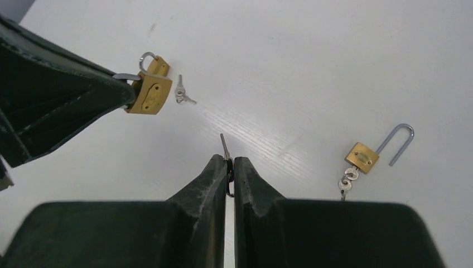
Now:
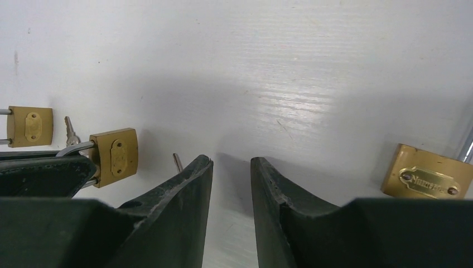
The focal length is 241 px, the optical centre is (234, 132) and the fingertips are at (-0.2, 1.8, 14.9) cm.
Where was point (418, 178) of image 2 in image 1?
[360, 155]
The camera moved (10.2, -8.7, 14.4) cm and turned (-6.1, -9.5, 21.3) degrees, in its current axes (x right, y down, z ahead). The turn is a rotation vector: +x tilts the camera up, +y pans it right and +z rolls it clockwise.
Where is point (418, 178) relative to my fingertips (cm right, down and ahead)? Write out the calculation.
In image 1: (360, 155)
Lens distortion: small
With the camera's turn undone = (360, 155) rotated by (6.1, 9.5, -21.3) degrees = (411, 70)
Parallax in y = 70 − 178 = -108 px
Pixels from centre = 70 − 132 = -62 px
Depth = (focal length × move down − pixels from centre × move ahead) ÷ parallax = (241 × (-8.7) − (-62) × 14.4) ÷ (-108) = (-2096.7 − (-892.8)) ÷ (-108) = -1203.9 ÷ (-108) = 11.1 cm
Right of the camera ≈ 8.6 cm
Down from the camera ≈ 2.2 cm
Offset = (right, down, depth) − fingertips = (8.6, 2.2, 11.1) − (-0.2, 1.8, 14.9) = (8.8, 0.4, -3.8) cm
Between the fingers? no
